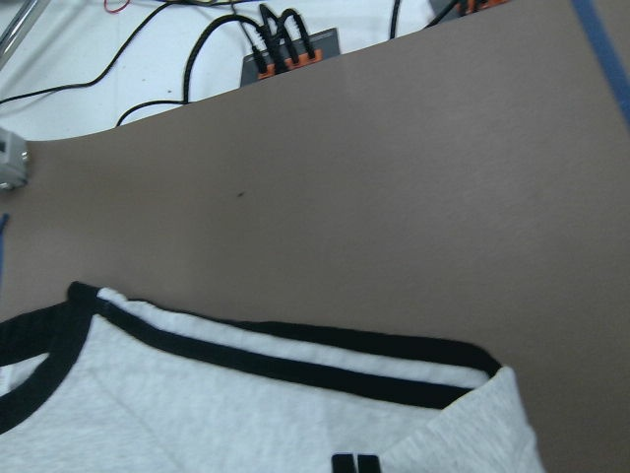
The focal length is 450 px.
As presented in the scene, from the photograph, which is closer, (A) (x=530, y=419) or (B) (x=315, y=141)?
(A) (x=530, y=419)

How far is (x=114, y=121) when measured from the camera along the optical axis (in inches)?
18.94

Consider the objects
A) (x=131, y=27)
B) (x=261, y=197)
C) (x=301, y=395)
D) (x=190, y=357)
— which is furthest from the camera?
(x=131, y=27)

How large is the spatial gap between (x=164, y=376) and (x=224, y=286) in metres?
0.059

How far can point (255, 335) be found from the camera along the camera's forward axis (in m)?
0.244

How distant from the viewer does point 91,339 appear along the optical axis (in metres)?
0.270

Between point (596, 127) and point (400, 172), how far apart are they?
0.101 m

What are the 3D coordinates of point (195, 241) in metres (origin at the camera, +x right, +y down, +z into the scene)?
(-0.074, 0.004, 0.277)

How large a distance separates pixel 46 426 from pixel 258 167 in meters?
0.196

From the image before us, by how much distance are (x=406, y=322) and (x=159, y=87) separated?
1.254 feet

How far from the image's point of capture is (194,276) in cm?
27.0

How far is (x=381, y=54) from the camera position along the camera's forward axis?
28.5 centimetres

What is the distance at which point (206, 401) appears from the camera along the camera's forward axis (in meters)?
0.242

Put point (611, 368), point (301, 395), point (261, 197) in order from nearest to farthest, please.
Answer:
point (611, 368), point (301, 395), point (261, 197)

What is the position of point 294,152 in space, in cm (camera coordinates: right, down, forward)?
(-1.3, -5.1, 27.9)

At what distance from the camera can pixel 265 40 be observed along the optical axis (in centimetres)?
34.1

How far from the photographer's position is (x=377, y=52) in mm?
286

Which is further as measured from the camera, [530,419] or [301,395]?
[301,395]

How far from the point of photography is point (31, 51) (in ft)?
1.834

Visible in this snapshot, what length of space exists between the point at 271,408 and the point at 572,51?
251mm

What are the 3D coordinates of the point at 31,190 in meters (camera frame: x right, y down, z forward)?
(-0.205, -0.032, 0.328)

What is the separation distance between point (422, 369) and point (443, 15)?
272 mm
